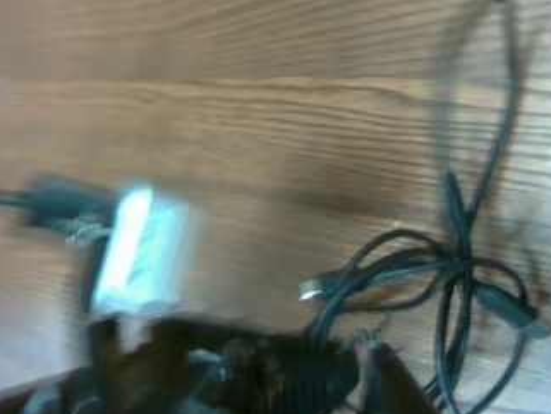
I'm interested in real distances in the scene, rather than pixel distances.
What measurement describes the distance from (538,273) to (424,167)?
0.08 metres

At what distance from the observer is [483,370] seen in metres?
0.30

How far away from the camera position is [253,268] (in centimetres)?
39.6

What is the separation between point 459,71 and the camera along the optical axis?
29.2 cm

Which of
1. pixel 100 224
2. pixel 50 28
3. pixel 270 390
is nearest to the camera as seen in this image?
pixel 100 224

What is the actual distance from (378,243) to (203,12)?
0.21 metres

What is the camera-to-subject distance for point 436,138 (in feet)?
1.00

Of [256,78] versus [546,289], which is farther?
[256,78]

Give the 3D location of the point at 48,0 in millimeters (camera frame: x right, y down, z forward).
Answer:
(-209, -191, 519)

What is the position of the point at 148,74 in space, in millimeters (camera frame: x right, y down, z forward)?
(-100, -105, 444)

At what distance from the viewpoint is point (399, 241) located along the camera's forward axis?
1.065ft

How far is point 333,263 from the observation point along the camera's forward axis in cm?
35.4

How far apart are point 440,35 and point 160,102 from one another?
0.753ft

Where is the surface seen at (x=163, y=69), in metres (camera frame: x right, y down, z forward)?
(-0.085, -0.107, 0.432)

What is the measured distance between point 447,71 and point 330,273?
0.14 metres

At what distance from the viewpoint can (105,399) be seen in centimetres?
18.9

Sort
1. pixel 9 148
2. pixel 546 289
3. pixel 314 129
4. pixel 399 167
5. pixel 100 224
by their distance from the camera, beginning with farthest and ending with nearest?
pixel 9 148
pixel 314 129
pixel 399 167
pixel 546 289
pixel 100 224

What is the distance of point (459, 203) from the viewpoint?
300mm

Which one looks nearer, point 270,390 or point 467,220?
point 270,390

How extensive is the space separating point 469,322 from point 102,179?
1.079 feet

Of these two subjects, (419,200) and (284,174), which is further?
(284,174)

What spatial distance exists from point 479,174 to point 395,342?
113 mm

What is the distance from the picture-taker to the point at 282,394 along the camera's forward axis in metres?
0.22
